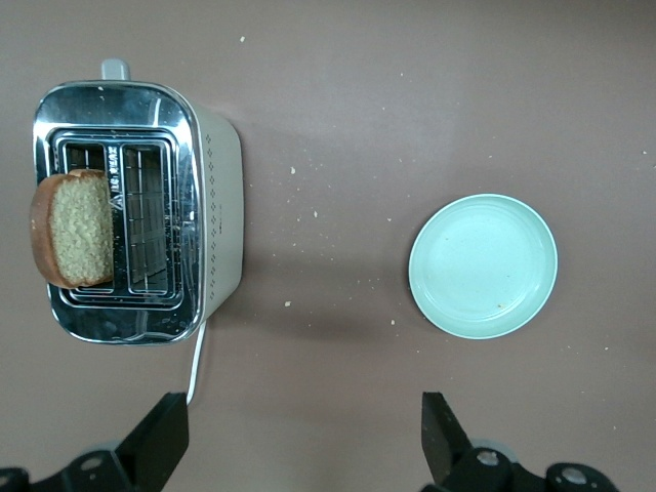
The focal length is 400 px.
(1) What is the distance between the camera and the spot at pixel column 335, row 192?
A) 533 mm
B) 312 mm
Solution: A) 533 mm
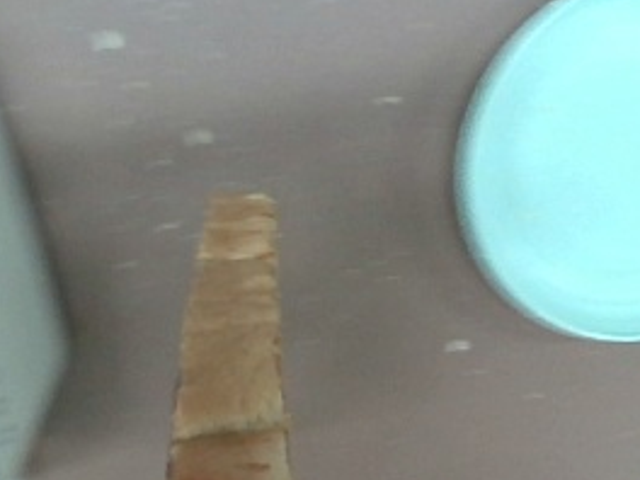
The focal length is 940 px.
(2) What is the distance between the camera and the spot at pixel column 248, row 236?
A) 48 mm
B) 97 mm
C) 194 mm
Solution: C) 194 mm
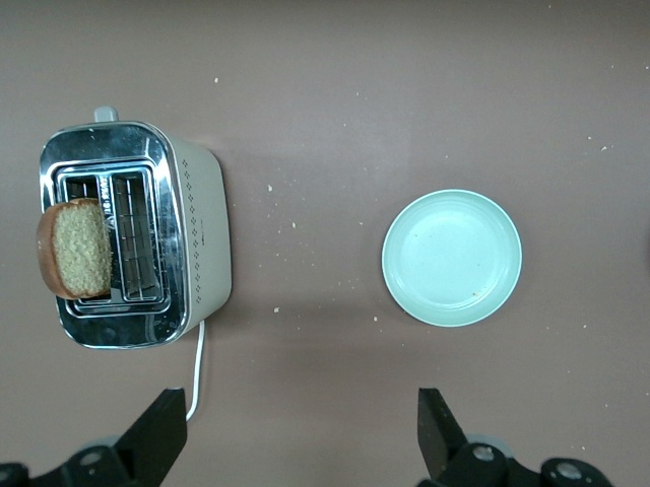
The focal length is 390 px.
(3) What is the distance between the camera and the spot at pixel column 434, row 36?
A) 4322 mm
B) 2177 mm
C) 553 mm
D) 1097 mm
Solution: C) 553 mm
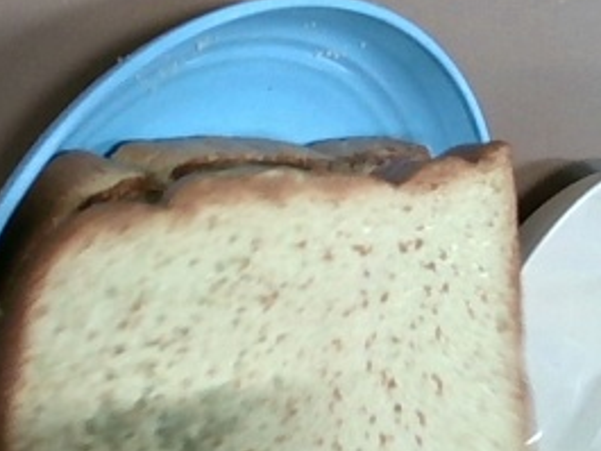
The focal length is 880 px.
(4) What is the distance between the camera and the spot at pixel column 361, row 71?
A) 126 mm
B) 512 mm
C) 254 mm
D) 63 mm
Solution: C) 254 mm
